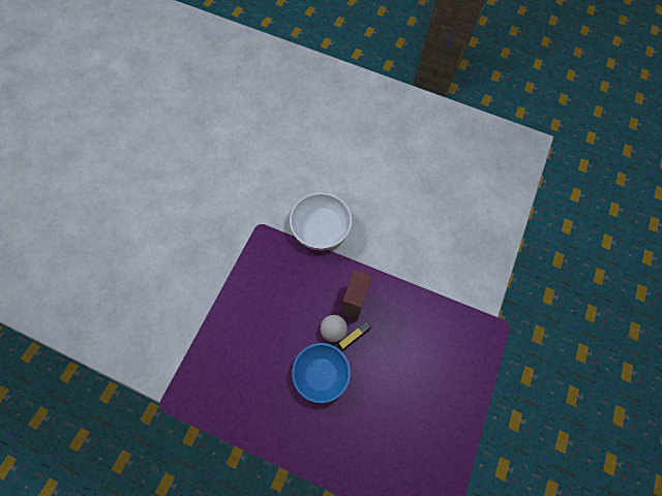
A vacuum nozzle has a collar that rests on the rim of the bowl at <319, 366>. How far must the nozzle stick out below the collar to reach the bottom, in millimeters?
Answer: 22 mm
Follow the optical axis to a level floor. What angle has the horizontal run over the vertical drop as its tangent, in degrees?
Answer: 23 deg
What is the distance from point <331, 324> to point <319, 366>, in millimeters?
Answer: 70 mm
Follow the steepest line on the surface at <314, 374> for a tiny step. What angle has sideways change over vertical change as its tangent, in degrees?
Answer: 90 deg
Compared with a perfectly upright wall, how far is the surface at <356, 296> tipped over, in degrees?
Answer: 90 deg
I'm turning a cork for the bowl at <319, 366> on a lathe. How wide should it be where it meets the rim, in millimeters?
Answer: 82 mm
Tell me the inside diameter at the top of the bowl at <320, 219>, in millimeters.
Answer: 101 mm
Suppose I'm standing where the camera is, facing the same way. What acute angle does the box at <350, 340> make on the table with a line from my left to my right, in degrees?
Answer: 38 deg
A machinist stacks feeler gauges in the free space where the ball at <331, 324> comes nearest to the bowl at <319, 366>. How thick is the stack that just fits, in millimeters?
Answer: 7 mm
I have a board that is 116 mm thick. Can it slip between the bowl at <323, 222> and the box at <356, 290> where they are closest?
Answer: No
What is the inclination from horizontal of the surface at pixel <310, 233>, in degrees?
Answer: 0 deg
